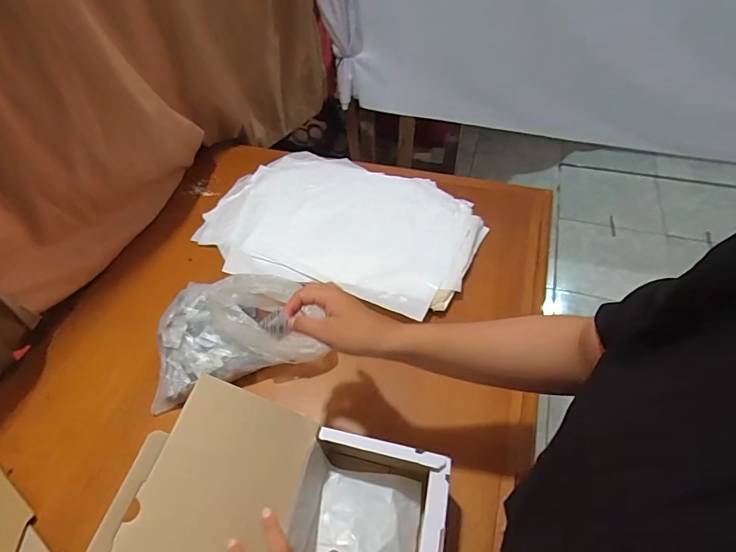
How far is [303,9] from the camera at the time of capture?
1098 millimetres

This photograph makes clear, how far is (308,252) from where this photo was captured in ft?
2.488

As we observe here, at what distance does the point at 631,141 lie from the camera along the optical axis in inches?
59.39

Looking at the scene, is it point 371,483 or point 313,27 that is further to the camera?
point 313,27

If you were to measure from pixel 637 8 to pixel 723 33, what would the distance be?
35.9cm

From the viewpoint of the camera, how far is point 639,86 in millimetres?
1344

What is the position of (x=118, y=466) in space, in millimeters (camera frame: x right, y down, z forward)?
(-337, 256, 546)

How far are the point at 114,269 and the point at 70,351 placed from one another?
0.178 meters

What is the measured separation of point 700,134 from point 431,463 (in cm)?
159.7

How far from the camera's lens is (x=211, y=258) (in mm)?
774

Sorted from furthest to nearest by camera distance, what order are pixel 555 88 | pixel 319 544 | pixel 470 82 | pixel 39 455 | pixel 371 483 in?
1. pixel 555 88
2. pixel 470 82
3. pixel 39 455
4. pixel 371 483
5. pixel 319 544

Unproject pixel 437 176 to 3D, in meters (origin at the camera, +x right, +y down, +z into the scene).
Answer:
(0.139, -0.205, 0.903)

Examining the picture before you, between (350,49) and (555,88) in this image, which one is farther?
(555,88)

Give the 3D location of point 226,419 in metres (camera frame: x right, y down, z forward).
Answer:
(-0.148, 0.148, 0.431)

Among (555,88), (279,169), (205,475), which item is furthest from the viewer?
(555,88)

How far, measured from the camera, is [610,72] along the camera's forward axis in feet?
4.210

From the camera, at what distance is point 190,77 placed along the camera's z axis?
2.753ft

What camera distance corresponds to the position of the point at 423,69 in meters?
1.096

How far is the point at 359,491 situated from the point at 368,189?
1.861 ft

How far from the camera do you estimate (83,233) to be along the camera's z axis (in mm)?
700

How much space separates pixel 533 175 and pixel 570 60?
1.010 meters

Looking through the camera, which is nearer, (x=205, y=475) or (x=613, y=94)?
(x=205, y=475)

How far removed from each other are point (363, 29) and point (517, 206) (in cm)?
61.3
